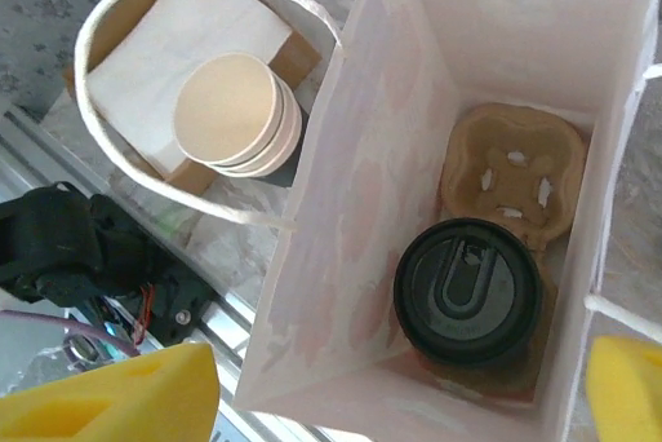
Query: To drag a selection box from the center of the cardboard carrier at pixel x=515, y=173 to the center of the black lid at pixel x=469, y=292 in top-origin pixel coordinates, would the y displacement be negative or positive?
Result: positive
Query: First claim: the black lid at pixel x=469, y=292 is not nearer the camera than the cardboard carrier at pixel x=515, y=173. Second claim: the cardboard carrier at pixel x=515, y=173 is not nearer the camera than the black lid at pixel x=469, y=292. Which is accurate, the second claim or the first claim?
Result: the second claim
Query: Which of the cardboard carrier at pixel x=515, y=173 or the black lid at pixel x=469, y=292 would a wiper moving upward from the image's bottom border reach sooner?
Result: the black lid
Query: Does the black lid at pixel x=469, y=292 come before or after the image centre in a right-to-left scan?
Result: before
Query: Suppose a depth sensor read the black lid at pixel x=469, y=292 as exactly as far away as the cardboard carrier at pixel x=515, y=173, and the reading for the cardboard carrier at pixel x=515, y=173 was accurate. Was the reading for the black lid at pixel x=469, y=292 too high or too low?
Result: too high
